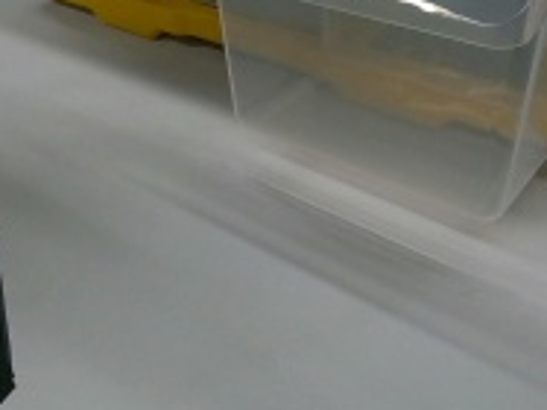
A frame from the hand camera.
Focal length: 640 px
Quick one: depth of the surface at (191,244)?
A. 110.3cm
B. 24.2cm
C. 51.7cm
B. 24.2cm

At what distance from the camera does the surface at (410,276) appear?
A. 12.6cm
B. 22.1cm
B. 22.1cm

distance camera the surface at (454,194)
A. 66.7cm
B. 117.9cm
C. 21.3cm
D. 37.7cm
C. 21.3cm

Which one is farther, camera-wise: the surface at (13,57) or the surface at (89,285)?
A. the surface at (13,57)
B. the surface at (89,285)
A. the surface at (13,57)

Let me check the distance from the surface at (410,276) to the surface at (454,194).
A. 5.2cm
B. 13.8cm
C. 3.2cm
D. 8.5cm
C. 3.2cm

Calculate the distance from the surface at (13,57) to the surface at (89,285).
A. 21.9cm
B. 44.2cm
A. 21.9cm

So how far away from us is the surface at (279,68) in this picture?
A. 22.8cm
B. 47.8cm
A. 22.8cm

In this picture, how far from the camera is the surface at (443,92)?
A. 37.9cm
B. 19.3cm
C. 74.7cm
B. 19.3cm

